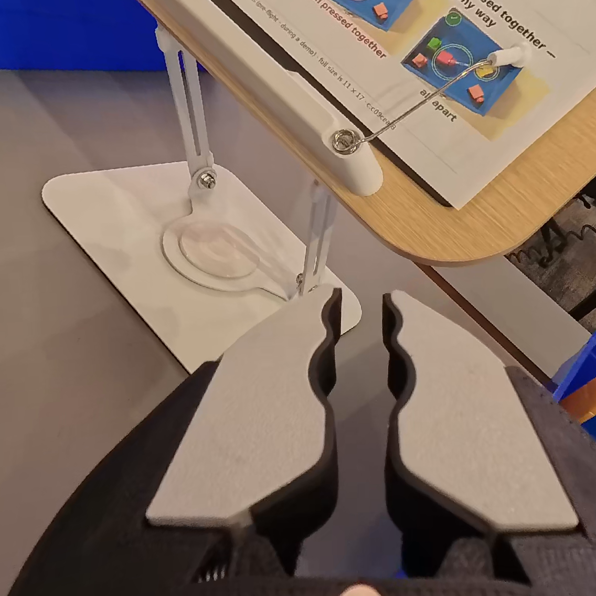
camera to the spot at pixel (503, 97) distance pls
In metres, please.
0.180 metres

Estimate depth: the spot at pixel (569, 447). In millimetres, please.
68 millimetres

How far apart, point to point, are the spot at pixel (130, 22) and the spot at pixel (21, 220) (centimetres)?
26.4 centimetres

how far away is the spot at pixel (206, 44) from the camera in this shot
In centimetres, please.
22.3 centimetres

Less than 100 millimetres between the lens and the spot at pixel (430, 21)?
No

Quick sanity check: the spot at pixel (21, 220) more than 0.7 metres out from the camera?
No

